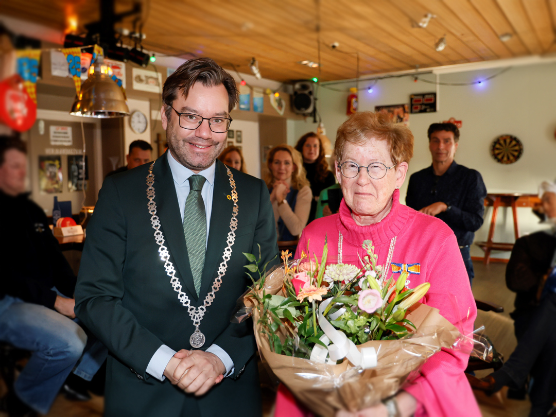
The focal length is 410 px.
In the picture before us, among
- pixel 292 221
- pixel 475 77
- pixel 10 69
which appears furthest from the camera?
pixel 292 221

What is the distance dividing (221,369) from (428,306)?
59cm

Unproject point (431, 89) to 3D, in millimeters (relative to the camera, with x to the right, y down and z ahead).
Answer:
(1458, -1135, 3906)

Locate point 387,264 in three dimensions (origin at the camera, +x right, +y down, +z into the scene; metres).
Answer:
(0.27, 0.14, 1.03)

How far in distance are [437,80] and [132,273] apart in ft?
7.57

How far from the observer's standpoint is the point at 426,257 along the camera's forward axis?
1.06 meters

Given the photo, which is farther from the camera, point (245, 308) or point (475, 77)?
point (475, 77)

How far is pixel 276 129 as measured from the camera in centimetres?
589

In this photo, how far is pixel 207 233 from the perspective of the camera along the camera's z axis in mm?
1147

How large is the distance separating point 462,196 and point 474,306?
1.83 m

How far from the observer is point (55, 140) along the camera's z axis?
1203 millimetres

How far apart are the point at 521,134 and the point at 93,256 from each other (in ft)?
5.39

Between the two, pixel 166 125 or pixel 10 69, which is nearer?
pixel 10 69

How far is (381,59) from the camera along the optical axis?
1.38 metres

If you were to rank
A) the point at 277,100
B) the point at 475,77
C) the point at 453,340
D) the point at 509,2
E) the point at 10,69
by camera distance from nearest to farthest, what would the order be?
the point at 453,340 < the point at 10,69 < the point at 509,2 < the point at 475,77 < the point at 277,100

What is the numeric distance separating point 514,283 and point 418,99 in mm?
3136

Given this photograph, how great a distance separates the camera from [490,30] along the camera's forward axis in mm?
1249

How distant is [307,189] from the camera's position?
3.32 m

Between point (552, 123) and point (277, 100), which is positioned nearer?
point (552, 123)

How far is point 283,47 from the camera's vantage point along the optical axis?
1.31m

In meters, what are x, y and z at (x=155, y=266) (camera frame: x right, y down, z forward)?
(-0.32, 0.15, 1.08)

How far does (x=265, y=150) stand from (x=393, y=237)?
18.9 feet

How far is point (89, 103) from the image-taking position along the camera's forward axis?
1.78 meters
